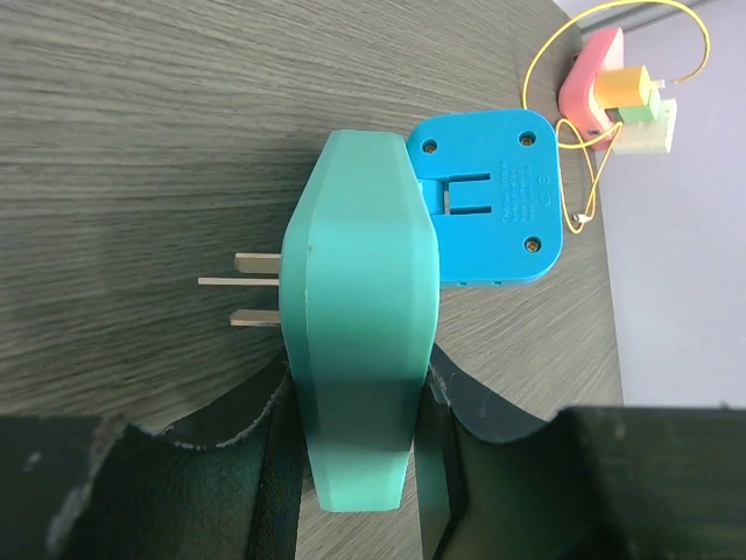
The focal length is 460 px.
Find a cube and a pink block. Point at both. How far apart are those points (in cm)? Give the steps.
Cube: at (620, 88), depth ≈ 44.7 cm
Pink block: at (602, 55), depth ≈ 47.0 cm
Difference across the image ≈ 4.4 cm
Depth difference = 47.0 - 44.7 = 2.3 cm
Straight-line distance = sqrt(difference across the image^2 + depth difference^2) = sqrt(4.4^2 + 2.3^2) = 5.0 cm
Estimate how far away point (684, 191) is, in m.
0.568
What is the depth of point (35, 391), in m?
0.117
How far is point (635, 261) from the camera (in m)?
0.613
